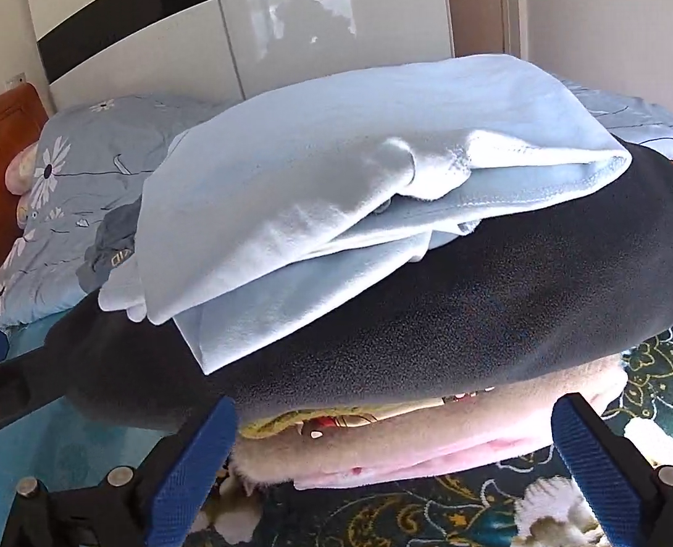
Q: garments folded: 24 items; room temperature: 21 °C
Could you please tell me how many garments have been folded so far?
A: 24 items
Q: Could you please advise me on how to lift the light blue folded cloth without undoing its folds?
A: Support it from underneath and keep it level as you lift so that the folds stay in place.
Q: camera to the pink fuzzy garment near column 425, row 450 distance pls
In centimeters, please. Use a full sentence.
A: The range from the camera to the pink fuzzy garment near column 425, row 450 is 25.2 centimetres.
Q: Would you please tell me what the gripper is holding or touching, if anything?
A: The gripper doesn't appear to be holding anything; its jaws are open in front of the pile of folded fabric.
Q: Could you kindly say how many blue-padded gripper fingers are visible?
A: There are two blue-padded gripper fingers visible.
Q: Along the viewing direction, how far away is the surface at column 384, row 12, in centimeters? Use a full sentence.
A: The camera sees the surface at column 384, row 12 at a depth of 144.9 centimetres.
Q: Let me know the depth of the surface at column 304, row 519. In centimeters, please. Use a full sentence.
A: The distance from the camera to the surface at column 304, row 519 comes out to 27.9 centimetres.
